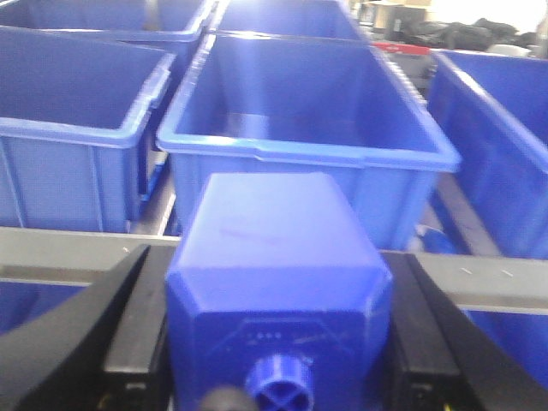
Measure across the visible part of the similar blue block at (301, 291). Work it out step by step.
Physical size: about 4.3 cm
Edges: (166, 291), (390, 291)
Size in pixels = 390 - 166 = 224 px
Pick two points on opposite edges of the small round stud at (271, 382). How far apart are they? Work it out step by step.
Physical size: about 1.3 cm
Edges: (245, 382), (312, 382)
Size in pixels = 312 - 245 = 67 px
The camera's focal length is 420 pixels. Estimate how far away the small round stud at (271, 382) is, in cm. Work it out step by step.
Depth = focal length * physical size / size in pixels = 420 * 1.3 / 67 = 8.1 cm
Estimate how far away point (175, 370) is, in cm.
8.5
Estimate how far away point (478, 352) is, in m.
0.077
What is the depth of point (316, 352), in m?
0.079
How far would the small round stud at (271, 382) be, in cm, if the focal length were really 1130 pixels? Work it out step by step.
Depth = focal length * physical size / size in pixels = 1130 * 1.3 / 67 = 21.9 cm
